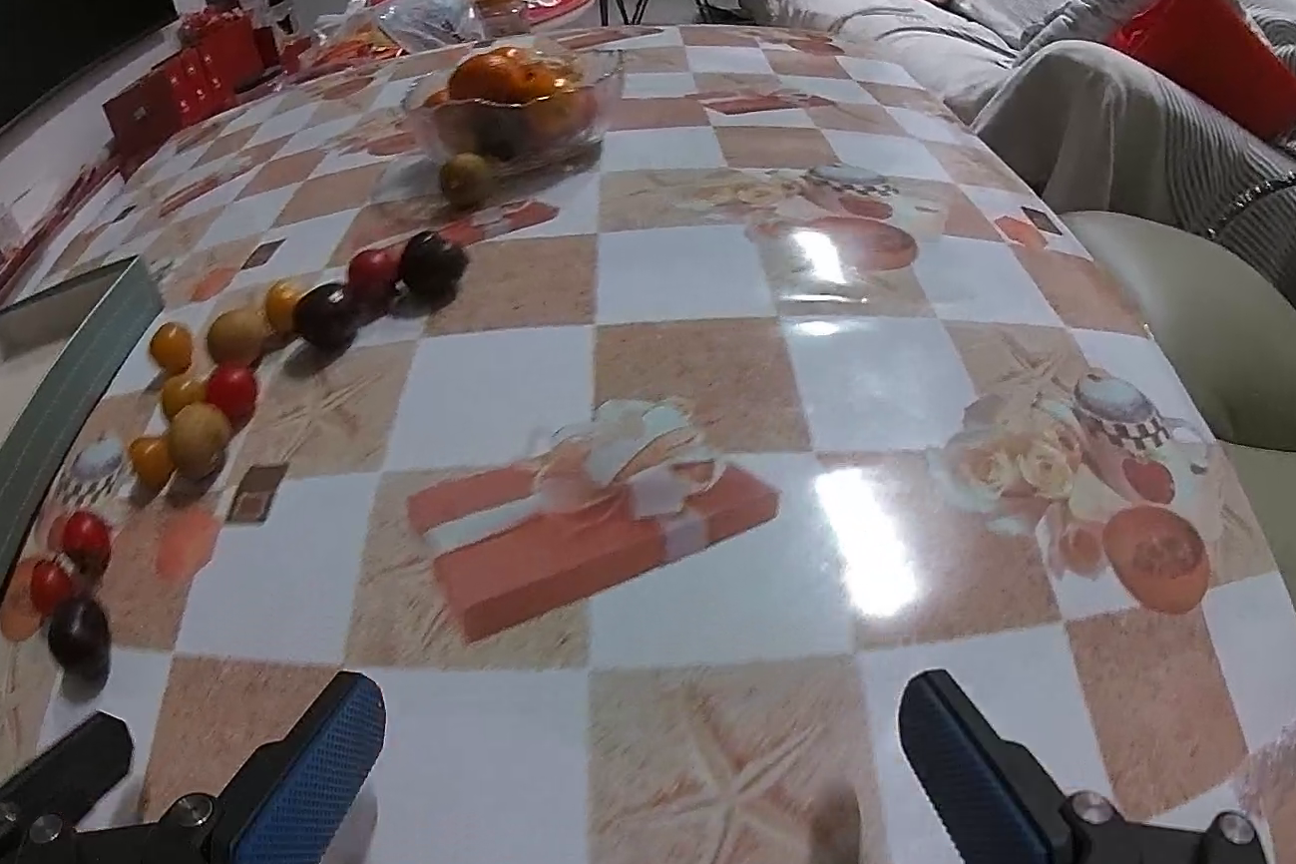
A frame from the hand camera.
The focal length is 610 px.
- To bring the printed gift box at (x=630, y=491) to the fruit at (x=169, y=346), is the motion to the right or to the left in the image?
1. right
2. left
- 2
- The printed gift box at (x=630, y=491) stays where it is. Does the fruit at (x=169, y=346) need to move up or down in the image to get there?
1. down
2. up
- 1
